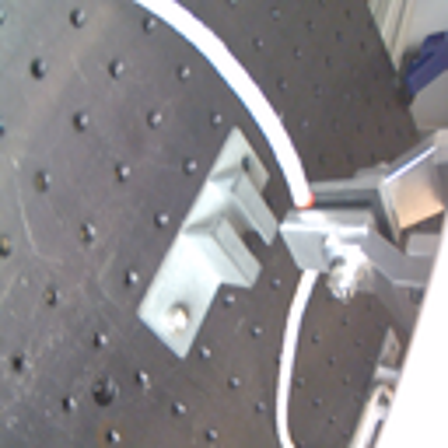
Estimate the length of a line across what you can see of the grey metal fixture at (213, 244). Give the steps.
True span: about 3.7 cm
Edges: (179, 227), (257, 267)
Span in pixels = sqrt((257 - 179)^2 + (267 - 227)^2) = 88 px
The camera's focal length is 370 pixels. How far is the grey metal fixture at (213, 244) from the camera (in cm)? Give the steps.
Depth = focal length * true span / span in pixels = 370 * 3.7 / 88 = 15.6 cm
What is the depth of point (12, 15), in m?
0.124
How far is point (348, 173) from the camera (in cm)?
25.3
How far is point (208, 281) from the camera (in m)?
0.176
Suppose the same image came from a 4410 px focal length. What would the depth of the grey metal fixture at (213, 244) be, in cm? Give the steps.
Depth = focal length * true span / span in pixels = 4410 * 3.7 / 88 = 185.4 cm
